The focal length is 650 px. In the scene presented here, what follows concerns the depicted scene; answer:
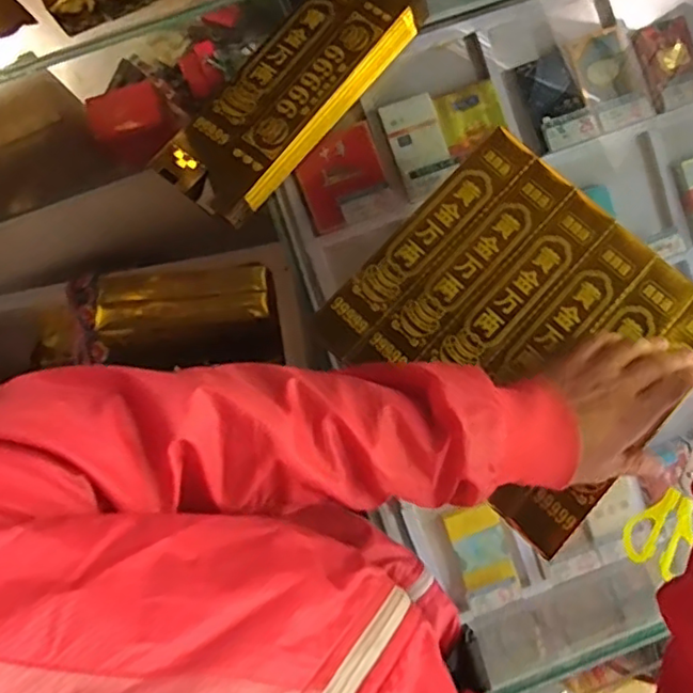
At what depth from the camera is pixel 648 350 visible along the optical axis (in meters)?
0.449

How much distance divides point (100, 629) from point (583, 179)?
0.567m

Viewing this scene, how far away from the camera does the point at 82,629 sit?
0.226m

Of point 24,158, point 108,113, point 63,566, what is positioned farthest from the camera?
point 24,158

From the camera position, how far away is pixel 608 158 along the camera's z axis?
2.022ft

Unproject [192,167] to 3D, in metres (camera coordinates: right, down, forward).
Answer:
(-0.128, -0.154, 0.555)

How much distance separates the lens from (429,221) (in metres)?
0.518

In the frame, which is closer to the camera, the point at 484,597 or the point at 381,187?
the point at 381,187

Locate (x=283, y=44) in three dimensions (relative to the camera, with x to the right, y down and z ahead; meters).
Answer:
(-0.055, -0.272, 0.566)

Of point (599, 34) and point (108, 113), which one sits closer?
point (599, 34)

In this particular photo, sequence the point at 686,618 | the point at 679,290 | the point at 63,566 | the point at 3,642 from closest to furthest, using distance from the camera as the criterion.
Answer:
1. the point at 3,642
2. the point at 63,566
3. the point at 686,618
4. the point at 679,290

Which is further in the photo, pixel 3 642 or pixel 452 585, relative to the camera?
pixel 452 585

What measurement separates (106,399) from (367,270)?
0.246 meters

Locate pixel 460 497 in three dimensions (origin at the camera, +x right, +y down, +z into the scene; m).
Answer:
(0.070, 0.088, 0.392)

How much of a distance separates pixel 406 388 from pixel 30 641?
232 mm

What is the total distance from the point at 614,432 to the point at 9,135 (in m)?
0.747

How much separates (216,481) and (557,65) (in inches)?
20.32

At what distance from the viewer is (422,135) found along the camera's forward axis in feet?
2.024

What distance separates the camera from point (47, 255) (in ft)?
3.365

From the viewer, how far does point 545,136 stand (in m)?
0.607

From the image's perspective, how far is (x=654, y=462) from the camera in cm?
45.1

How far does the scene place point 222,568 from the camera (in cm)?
28.0

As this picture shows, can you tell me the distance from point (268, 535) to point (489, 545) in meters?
0.445
